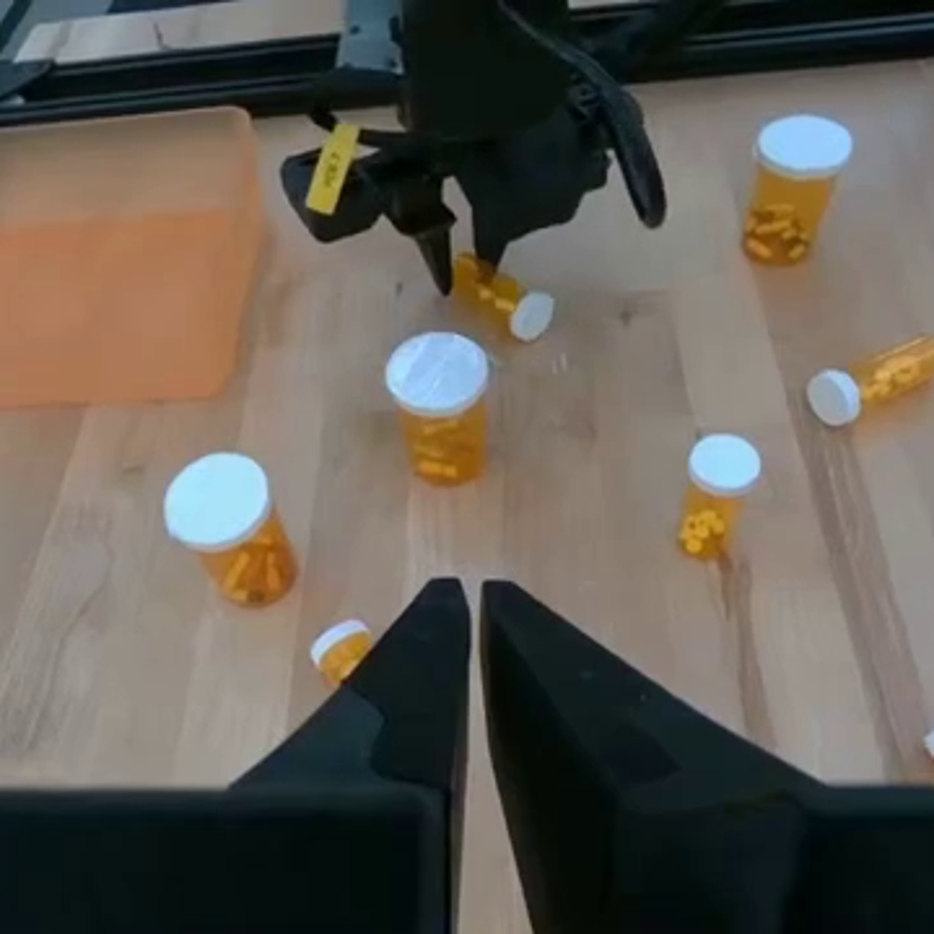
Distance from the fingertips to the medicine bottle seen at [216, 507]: two hundred forty-nine millimetres.
